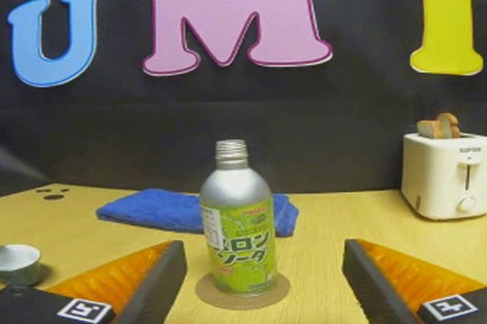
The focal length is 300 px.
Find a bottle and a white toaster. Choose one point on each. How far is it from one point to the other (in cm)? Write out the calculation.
Bottle: pixel (236, 197), depth ≈ 23.1 cm
White toaster: pixel (448, 162), depth ≈ 37.2 cm
Difference across the image ≈ 29.9 cm
Depth difference = 37.2 - 23.1 = 14.1 cm
Straight-line distance = √(difference across the image² + depth difference²) = √(29.9² + 14.1²) = 33.1 cm
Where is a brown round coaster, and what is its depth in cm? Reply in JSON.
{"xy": [214, 297], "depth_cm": 26.1}
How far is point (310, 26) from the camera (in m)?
0.480
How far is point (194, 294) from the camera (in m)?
0.266
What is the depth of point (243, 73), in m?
0.519
